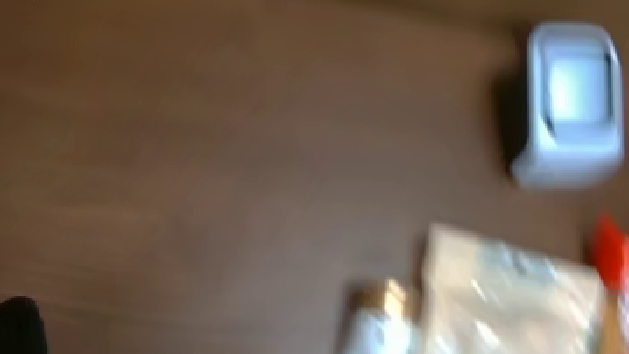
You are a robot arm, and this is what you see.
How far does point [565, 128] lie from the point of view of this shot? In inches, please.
19.3in from the camera.
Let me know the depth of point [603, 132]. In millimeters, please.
498mm from the camera.
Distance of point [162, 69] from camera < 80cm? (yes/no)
Yes.
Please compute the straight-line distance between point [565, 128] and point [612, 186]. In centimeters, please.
The distance is about 11.3cm.
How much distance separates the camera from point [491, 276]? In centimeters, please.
I'd estimate 48.1cm.
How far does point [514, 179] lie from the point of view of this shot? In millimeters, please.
Close to 540mm.
